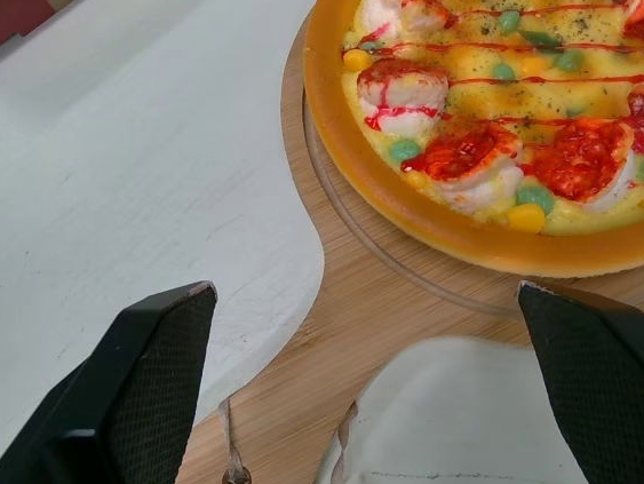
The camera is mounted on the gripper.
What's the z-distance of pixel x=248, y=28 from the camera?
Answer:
It's roughly 20.9cm from the lens.
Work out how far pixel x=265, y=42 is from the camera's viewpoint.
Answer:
Somewhere near 20.5cm.
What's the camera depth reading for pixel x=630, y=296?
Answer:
14.9cm or so.
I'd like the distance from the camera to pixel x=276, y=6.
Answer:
About 21.1cm from the camera.
